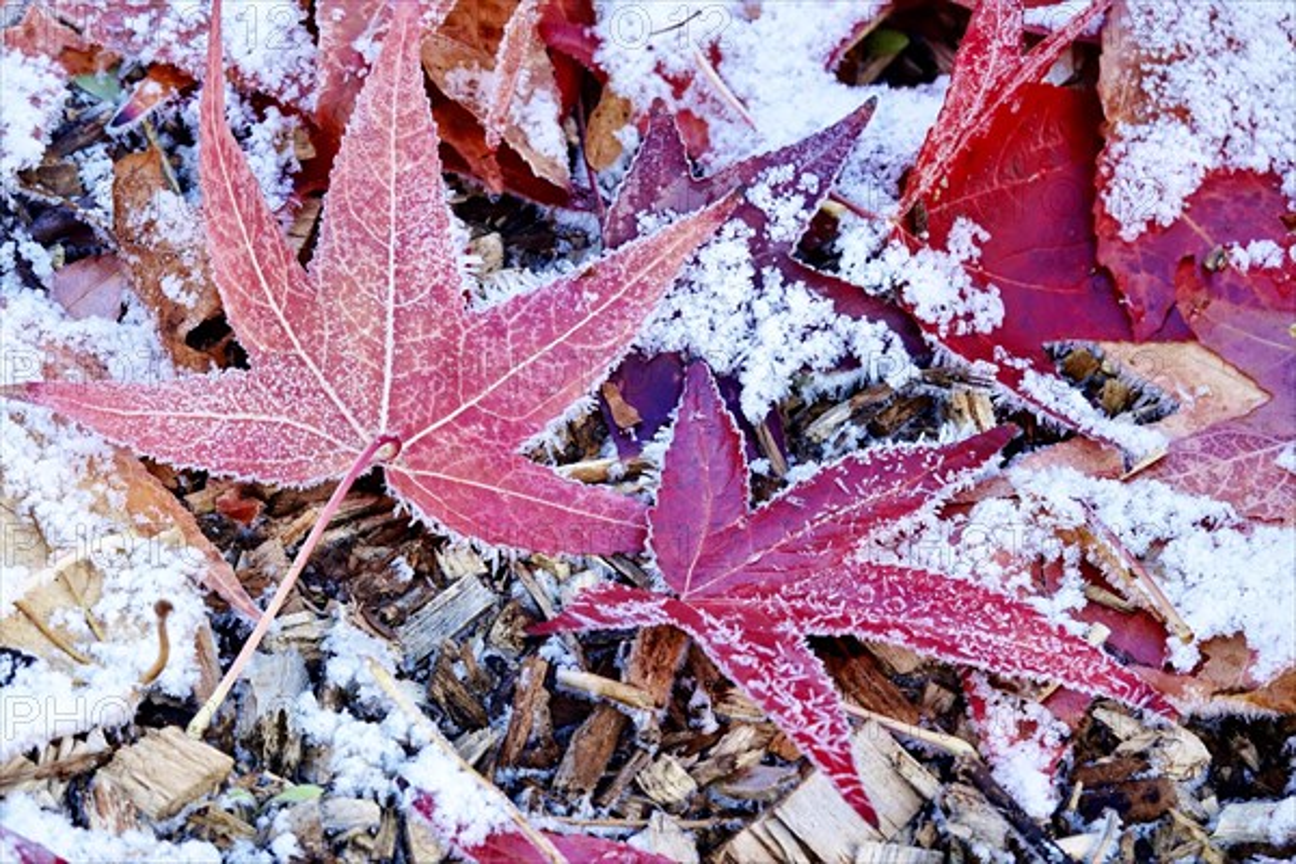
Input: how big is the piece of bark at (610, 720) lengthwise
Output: Best guess, 3.5 centimeters.
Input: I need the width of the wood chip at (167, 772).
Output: That'd be about 1.5 centimeters.
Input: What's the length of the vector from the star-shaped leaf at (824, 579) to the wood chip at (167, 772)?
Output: Close to 11.7 centimeters.
